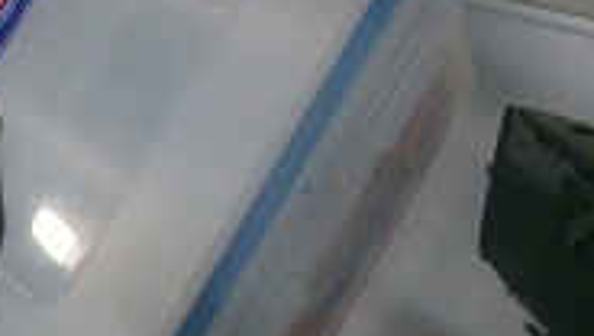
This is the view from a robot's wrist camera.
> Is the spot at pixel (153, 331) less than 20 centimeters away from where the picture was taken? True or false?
true
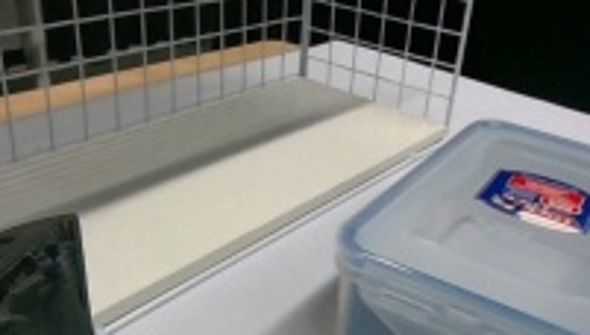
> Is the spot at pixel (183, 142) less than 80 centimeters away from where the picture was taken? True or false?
true
